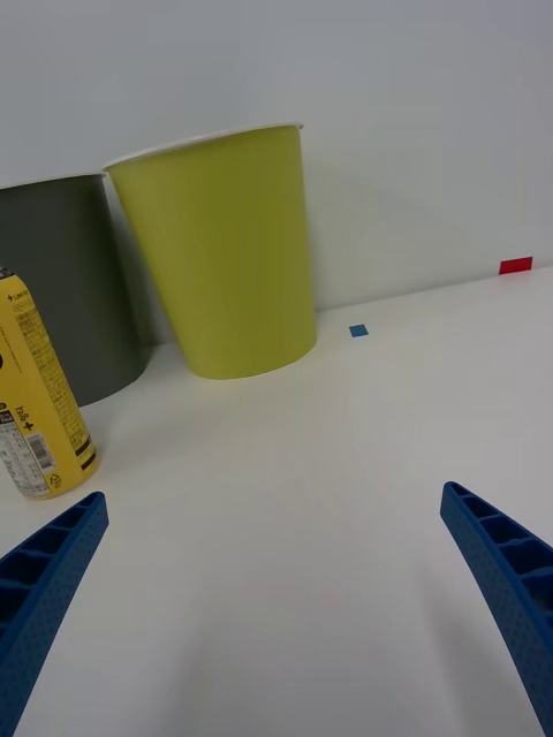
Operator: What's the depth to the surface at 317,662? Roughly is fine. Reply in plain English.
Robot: Seen from the camera, the surface at 317,662 lies at a depth of 0.19 m.
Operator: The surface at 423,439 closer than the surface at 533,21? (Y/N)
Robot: Y
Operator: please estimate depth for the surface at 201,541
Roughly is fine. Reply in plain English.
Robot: The range from the camera to the surface at 201,541 is 0.27 m.
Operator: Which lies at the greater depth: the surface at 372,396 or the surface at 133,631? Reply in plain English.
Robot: Of the two, the surface at 372,396 and the surface at 133,631, the farther is the surface at 372,396.
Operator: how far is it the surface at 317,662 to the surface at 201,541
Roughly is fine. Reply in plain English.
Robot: A straight line from the surface at 317,662 to the surface at 201,541 would be 0.10 m long.
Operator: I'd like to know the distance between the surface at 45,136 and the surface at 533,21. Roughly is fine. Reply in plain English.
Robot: A string stretched from the surface at 45,136 to the surface at 533,21 would measure 0.57 m.
